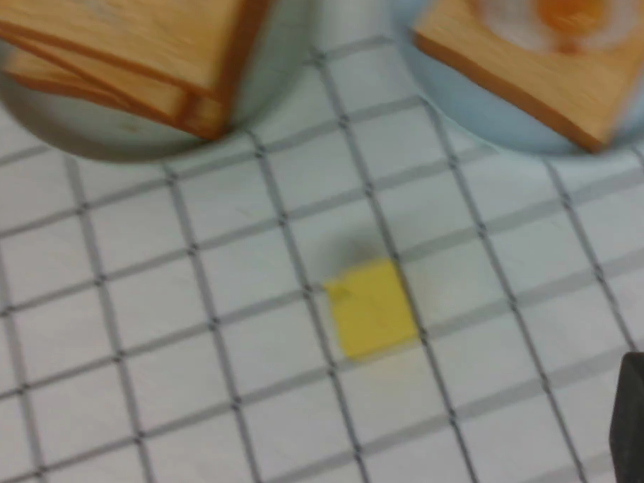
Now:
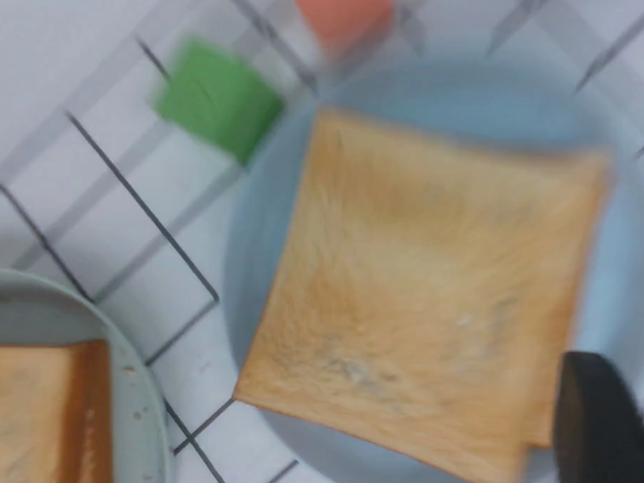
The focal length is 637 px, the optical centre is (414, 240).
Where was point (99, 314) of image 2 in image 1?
out of view
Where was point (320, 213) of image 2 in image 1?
out of view
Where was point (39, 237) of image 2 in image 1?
out of view
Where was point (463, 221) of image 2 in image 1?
out of view
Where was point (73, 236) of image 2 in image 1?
out of view
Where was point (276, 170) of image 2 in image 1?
out of view
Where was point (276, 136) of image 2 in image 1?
out of view
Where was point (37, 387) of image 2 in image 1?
out of view
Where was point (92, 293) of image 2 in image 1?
out of view
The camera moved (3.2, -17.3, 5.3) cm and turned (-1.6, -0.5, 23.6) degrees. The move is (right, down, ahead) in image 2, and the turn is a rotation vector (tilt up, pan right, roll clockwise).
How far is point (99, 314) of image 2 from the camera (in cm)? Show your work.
In image 1: out of view, so can't triangulate
Estimated depth ≈ 30.7 cm
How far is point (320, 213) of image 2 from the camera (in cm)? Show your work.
In image 1: out of view, so can't triangulate
Estimated depth ≈ 27.4 cm
